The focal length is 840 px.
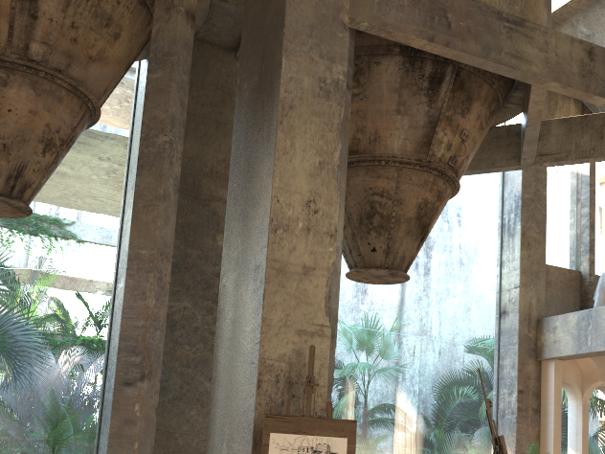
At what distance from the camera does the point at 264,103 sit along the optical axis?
750cm

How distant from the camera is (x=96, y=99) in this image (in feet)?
30.4

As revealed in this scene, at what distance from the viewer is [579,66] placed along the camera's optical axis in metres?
10.1

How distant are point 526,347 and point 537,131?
15.1 feet

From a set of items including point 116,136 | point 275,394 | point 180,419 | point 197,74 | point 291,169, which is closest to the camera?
point 275,394

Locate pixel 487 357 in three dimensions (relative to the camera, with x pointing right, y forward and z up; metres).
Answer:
(12.57, 56.67, -8.86)

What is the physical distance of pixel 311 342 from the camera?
681 cm

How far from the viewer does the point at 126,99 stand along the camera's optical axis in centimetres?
4981

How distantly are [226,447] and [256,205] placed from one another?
207cm

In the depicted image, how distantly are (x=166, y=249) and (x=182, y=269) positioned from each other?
2150 millimetres

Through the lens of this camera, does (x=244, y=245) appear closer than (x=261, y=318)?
No

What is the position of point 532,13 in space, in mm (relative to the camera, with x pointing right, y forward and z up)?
(2711, 10308, 2486)

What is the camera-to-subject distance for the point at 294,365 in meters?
6.69

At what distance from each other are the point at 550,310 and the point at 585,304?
710 mm

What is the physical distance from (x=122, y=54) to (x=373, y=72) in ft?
9.51

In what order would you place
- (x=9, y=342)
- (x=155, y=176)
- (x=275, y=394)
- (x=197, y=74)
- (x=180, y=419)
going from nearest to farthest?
1. (x=275, y=394)
2. (x=155, y=176)
3. (x=180, y=419)
4. (x=197, y=74)
5. (x=9, y=342)

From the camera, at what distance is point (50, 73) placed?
862 centimetres

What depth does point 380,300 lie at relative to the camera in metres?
56.0

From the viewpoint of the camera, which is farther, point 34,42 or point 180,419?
point 180,419

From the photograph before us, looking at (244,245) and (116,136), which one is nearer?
(244,245)

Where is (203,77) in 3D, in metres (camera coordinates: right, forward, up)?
(-1.26, 10.94, 1.88)

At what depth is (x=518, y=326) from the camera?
566 inches

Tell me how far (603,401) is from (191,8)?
54.6 meters
